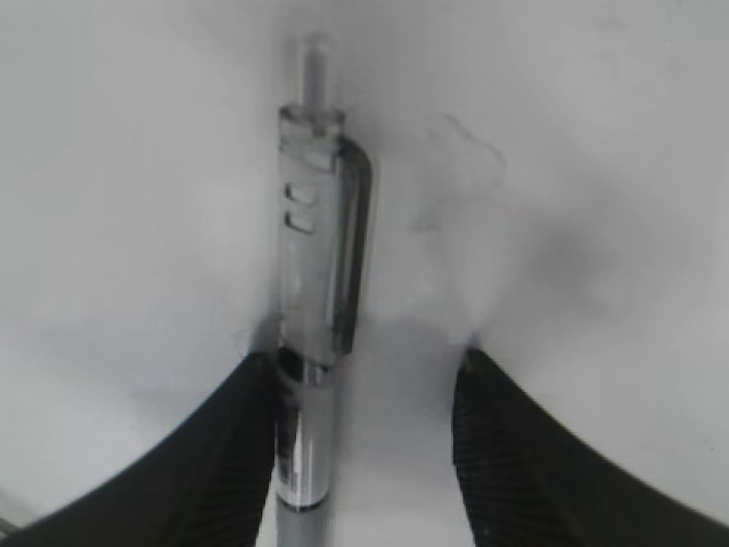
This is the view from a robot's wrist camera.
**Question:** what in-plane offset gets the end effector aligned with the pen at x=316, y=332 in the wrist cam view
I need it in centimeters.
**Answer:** left by 0.9 centimetres, up by 1.6 centimetres

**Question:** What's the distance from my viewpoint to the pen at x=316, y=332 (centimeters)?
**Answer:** 10.5 centimetres

